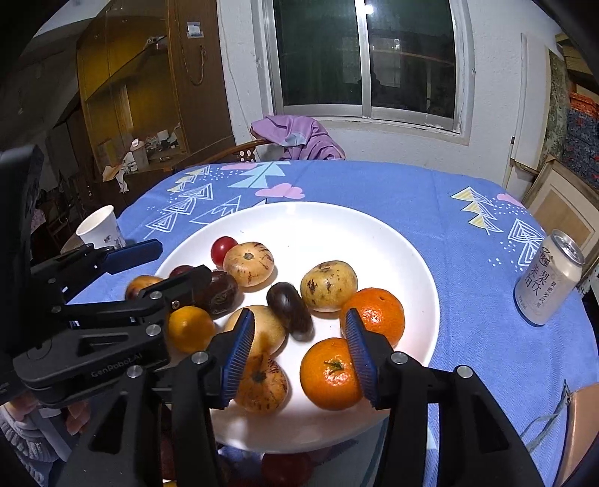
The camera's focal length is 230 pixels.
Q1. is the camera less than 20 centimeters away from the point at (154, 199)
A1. nope

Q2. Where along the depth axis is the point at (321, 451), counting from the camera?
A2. 11.0 centimeters

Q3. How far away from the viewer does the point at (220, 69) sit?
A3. 95.3 centimeters

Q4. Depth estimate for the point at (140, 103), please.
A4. 111.3 centimeters

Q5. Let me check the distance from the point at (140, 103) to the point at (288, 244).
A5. 182.7 centimeters

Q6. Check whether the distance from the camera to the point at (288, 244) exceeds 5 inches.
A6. yep

